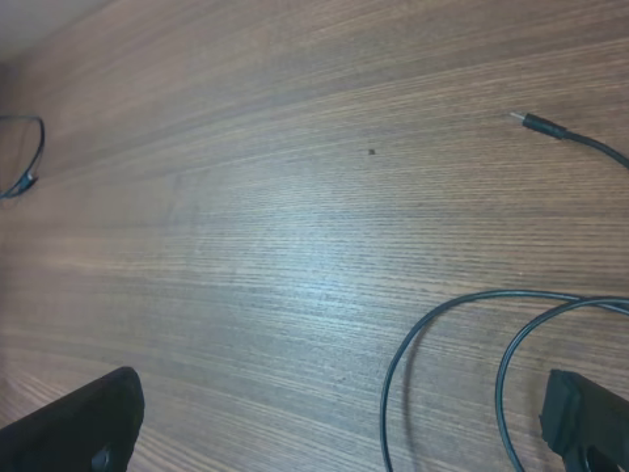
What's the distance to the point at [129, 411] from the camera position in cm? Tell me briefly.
In camera coordinates, the point at [129, 411] has a depth of 9.2 centimetres.
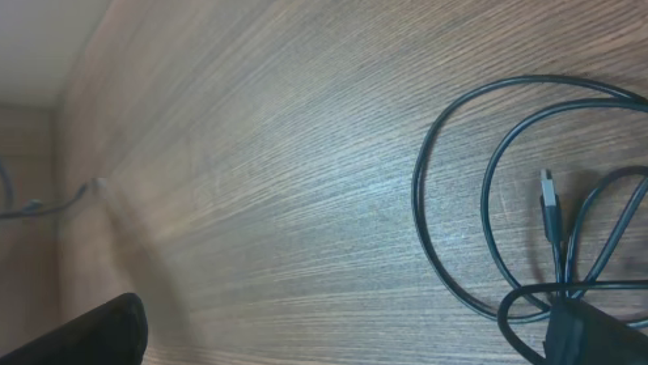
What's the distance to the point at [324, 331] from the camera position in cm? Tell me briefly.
In camera coordinates, the point at [324, 331] has a depth of 30.6 centimetres.
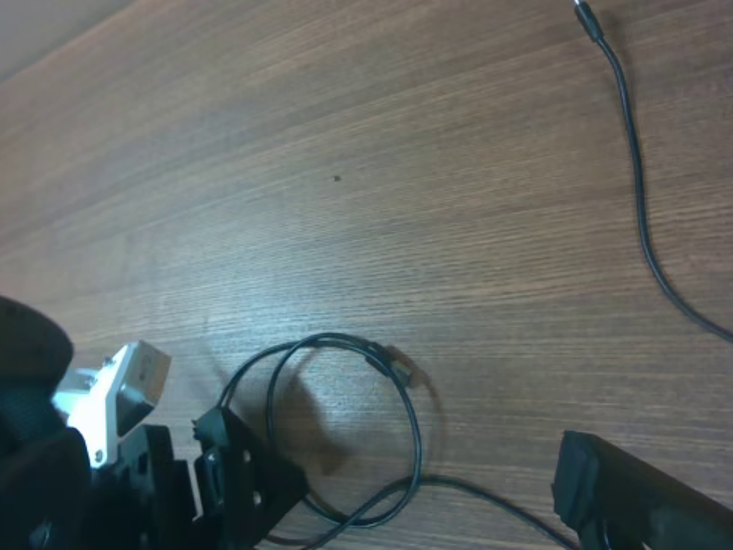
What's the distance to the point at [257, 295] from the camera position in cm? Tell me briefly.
In camera coordinates, the point at [257, 295] has a depth of 34.9 centimetres.
